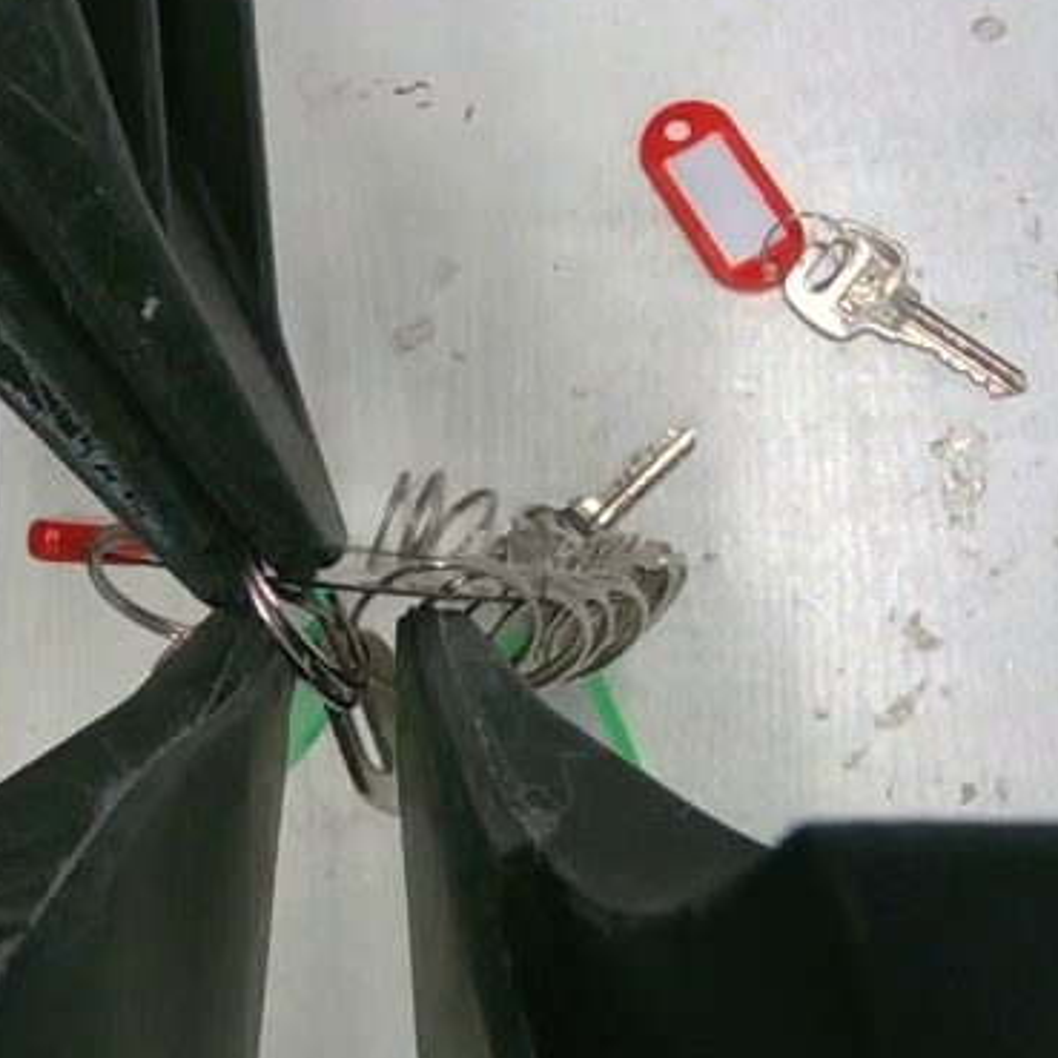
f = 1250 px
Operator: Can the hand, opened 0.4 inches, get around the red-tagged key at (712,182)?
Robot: no
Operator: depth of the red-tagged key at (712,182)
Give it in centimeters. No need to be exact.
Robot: The camera is 28 centimeters from the red-tagged key at (712,182).
